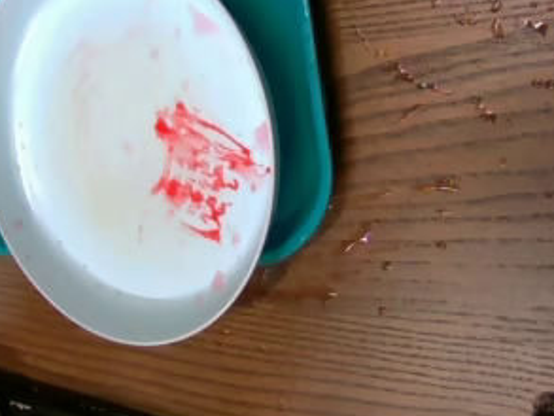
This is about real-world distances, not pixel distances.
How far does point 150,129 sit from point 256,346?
119 mm

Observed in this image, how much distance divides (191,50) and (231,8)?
0.024 m

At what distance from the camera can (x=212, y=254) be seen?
11.18 inches

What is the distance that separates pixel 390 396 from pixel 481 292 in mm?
68

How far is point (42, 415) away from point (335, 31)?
0.305 meters

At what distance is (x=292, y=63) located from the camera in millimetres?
250

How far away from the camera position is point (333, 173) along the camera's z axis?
0.825 ft

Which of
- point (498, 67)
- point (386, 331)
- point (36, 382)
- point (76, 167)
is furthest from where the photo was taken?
point (36, 382)

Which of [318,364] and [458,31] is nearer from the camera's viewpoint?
[458,31]

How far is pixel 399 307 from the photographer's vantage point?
0.262m

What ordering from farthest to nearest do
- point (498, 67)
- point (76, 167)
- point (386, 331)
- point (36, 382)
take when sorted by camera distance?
1. point (36, 382)
2. point (76, 167)
3. point (386, 331)
4. point (498, 67)

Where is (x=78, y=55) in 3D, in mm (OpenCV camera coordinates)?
(-98, -75, 294)

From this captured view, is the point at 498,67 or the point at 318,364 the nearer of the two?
the point at 498,67

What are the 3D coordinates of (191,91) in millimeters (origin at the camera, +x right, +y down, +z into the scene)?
(-38, -51, 268)

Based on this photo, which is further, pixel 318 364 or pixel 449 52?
pixel 318 364

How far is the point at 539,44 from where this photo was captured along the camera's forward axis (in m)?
0.208

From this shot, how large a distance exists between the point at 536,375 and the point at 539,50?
0.122m

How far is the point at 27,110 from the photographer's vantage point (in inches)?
12.58

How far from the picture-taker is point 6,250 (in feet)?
1.201

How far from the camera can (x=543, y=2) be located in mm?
204

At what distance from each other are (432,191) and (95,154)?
0.166 meters

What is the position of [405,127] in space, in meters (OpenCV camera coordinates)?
(0.049, -0.031, 0.238)

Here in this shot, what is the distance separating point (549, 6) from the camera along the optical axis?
0.204 meters
